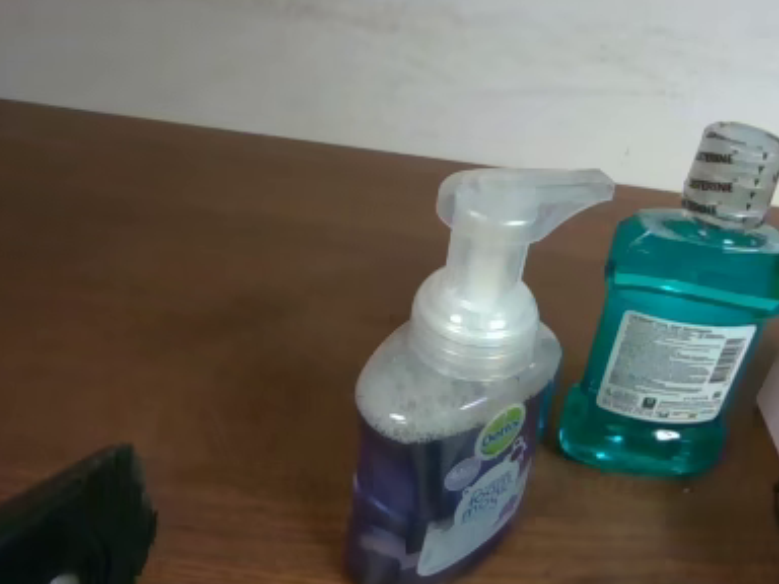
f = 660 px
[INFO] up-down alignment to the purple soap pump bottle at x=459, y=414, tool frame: Down 6.6 centimeters
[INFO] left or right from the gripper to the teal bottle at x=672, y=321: Right
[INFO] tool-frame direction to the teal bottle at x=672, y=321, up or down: Down
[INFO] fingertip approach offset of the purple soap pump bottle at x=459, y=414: 9.1 centimeters
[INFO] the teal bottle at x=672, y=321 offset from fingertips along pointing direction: 15.8 centimeters
